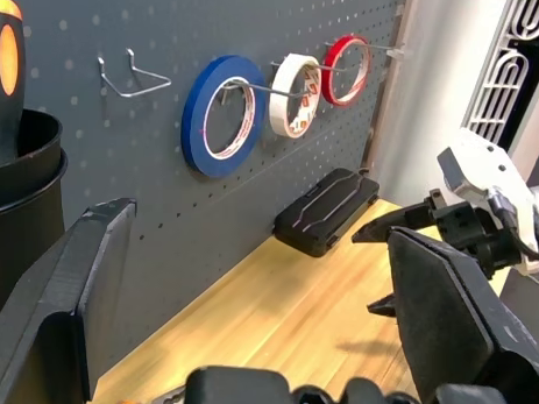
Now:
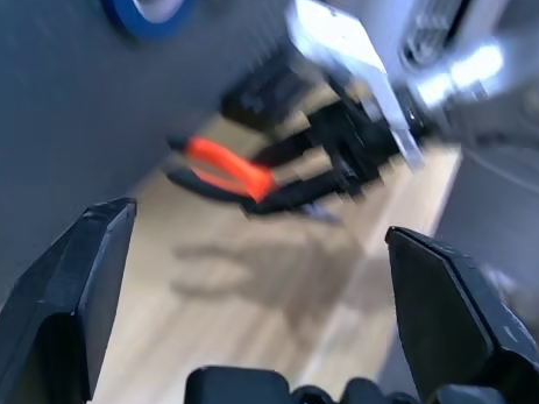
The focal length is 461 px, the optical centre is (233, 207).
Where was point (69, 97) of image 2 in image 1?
[147, 225]
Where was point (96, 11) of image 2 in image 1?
[176, 157]
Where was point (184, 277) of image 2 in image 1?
hidden
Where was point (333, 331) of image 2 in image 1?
out of view
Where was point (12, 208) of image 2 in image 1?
hidden
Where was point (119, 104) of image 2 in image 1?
[186, 229]
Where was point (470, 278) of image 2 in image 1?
on the gripper
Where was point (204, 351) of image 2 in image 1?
out of view
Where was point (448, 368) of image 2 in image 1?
on the gripper
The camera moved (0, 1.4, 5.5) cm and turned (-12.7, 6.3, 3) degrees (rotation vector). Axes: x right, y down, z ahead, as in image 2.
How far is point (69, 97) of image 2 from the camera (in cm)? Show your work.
Match in image 1: (147, 225)
Lens distortion: small
Without the rotation = (147, 225) rotated by (12.7, -6.3, -3) degrees = (90, 127)
Disparity in y = 127 − 97 = 30 px
Pixels from centre = 127 − 207 = -80 px
Depth = (focal length × move down − pixels from centre × move ahead) / disparity = (461 × 1.4 − (-80) × 5.5) / 30 = (645.4 − (-440)) / 30 = 1085.4 / 30 = 36.2 cm
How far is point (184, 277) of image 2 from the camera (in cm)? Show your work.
Match in image 1: hidden, so can't triangulate
Depth by eye ≈ 43.0 cm
